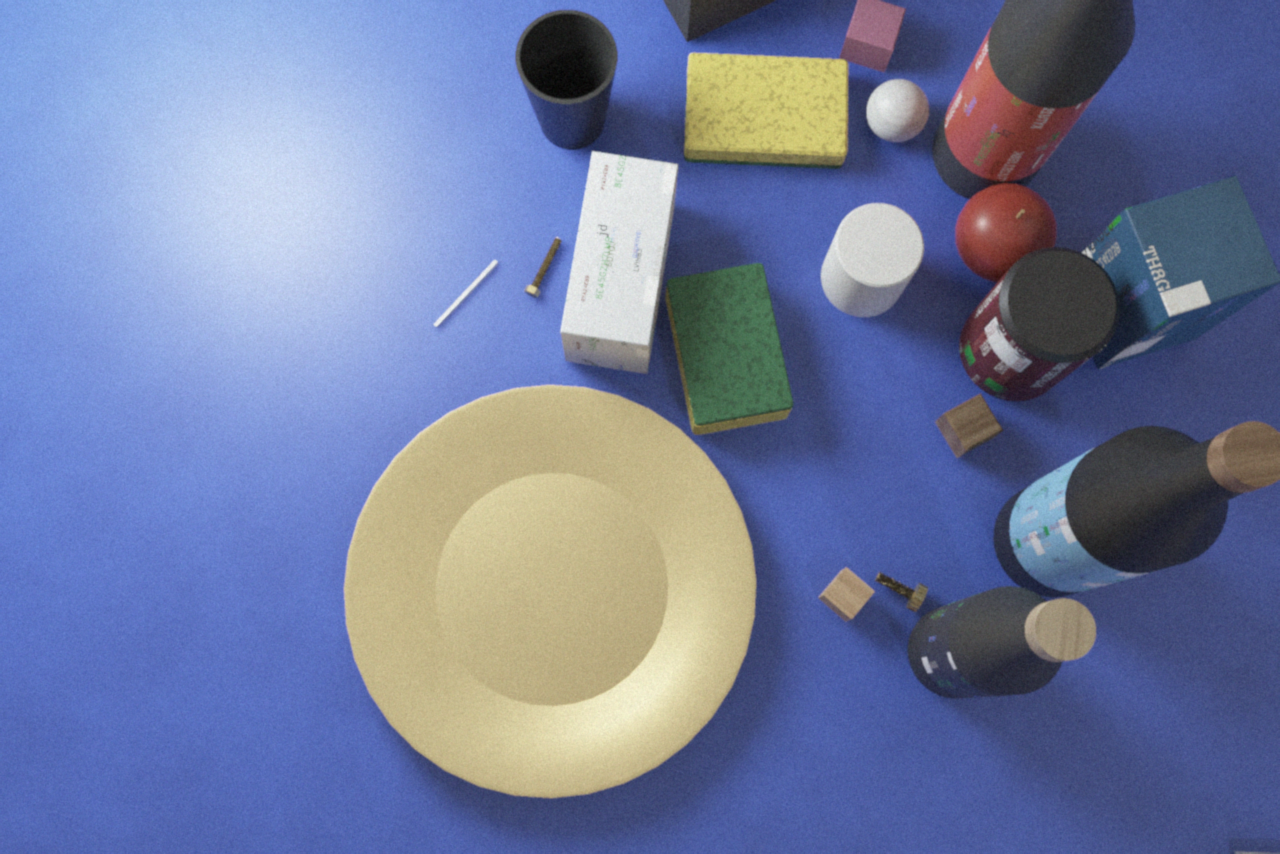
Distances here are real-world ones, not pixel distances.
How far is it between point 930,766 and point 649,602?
20.9 centimetres

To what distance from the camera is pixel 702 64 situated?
0.941 metres

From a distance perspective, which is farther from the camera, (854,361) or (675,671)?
(854,361)

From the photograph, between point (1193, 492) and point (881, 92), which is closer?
point (1193, 492)

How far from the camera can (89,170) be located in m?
0.947

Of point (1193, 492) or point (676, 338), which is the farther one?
point (676, 338)

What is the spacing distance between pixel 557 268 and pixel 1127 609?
447mm

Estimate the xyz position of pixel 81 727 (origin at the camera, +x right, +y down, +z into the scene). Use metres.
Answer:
(-0.360, 0.194, 0.866)

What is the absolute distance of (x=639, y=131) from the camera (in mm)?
958

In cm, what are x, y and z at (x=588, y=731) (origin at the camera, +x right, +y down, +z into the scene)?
(-3.3, 19.5, 85.9)

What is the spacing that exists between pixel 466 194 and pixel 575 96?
0.346 feet

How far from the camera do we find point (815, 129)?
0.932 m

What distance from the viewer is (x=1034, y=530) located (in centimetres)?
80.8

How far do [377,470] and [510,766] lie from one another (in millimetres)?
215

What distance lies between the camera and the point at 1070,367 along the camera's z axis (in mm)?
830

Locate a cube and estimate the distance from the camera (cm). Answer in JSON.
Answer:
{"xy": [872, 34], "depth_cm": 93.8}

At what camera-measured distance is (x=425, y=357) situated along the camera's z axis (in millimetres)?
921

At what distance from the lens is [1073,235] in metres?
0.944
